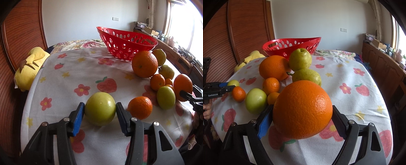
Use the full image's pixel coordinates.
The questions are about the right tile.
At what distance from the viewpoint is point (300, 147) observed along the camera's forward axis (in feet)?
0.305

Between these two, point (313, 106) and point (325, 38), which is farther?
point (325, 38)

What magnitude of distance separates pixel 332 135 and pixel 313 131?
0.196 feet

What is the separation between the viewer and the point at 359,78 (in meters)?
0.211

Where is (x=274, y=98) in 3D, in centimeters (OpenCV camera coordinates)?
(-5.2, 2.8, 14.1)

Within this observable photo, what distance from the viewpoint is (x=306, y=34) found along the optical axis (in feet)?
5.807

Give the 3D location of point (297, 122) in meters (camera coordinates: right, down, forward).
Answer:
(-0.005, 0.038, 0.070)

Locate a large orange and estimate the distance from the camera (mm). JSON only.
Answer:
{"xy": [302, 109], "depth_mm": 73}

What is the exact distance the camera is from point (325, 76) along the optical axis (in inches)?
9.23

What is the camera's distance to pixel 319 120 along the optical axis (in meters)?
0.074

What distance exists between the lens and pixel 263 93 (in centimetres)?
14.3

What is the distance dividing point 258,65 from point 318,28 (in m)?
1.887

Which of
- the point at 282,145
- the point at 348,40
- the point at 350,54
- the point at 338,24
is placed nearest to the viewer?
the point at 282,145

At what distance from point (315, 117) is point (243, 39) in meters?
1.093

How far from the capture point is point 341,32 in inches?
57.93

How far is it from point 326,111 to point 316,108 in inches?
0.54

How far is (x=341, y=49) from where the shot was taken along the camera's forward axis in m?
1.762
